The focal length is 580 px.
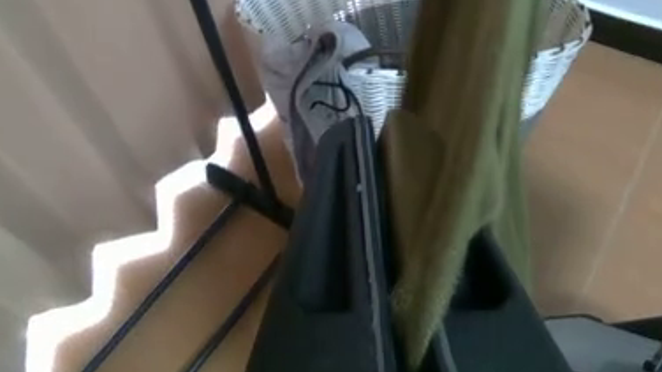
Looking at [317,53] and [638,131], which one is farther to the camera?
[638,131]

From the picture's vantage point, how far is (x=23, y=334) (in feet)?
3.454

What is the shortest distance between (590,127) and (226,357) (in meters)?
0.881

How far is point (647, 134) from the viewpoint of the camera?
1210 millimetres

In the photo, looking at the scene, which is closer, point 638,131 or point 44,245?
point 44,245

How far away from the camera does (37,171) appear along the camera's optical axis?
91.2cm

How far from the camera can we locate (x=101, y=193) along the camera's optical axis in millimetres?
1043

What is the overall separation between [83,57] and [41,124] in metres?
0.123

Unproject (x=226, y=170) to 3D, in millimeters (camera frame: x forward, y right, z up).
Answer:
(1253, -230, 37)

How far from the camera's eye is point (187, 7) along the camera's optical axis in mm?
1020

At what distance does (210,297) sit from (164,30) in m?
0.503

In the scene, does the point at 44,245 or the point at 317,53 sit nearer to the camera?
the point at 317,53

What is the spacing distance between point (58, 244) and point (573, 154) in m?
1.013

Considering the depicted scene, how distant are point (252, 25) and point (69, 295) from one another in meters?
0.622

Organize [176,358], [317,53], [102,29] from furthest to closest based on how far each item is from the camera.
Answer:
[176,358]
[102,29]
[317,53]

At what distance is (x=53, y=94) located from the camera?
33.85 inches

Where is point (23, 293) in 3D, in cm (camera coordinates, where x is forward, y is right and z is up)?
(99.7, -53.2, -18.5)

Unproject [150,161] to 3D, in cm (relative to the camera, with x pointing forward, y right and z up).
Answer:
(112.3, -35.5, 5.0)

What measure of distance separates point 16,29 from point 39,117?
142 mm

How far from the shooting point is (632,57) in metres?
1.330

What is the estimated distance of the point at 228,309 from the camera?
109.9 centimetres

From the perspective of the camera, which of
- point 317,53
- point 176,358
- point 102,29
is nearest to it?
point 317,53

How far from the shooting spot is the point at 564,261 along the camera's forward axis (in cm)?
106.8
